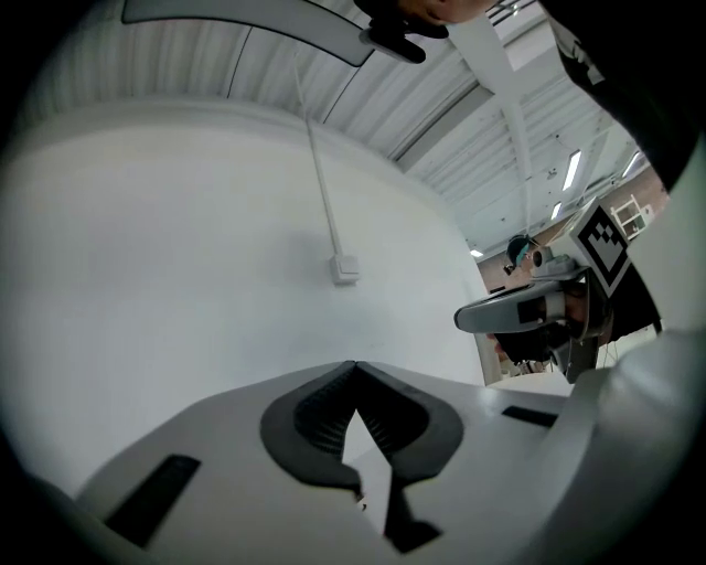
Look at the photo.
[request] How far is pixel (263,260) from me, looking through this camera? Answer in centimeters. Number only.
[reply] 39.9
[request] Need depth of the small switch box from the camera. Answer in centimeters. Number only. Don't guess: give "absent" if it isn't shown.
[reply] 50.0
